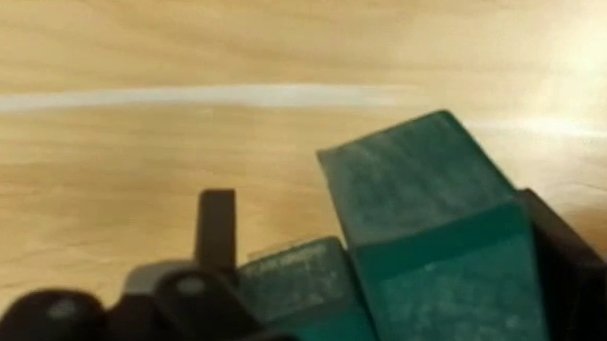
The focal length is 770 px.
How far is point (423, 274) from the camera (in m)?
0.131
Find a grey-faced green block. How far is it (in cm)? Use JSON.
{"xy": [434, 221], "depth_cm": 13.5}
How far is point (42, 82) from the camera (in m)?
0.203
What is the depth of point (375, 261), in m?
0.133
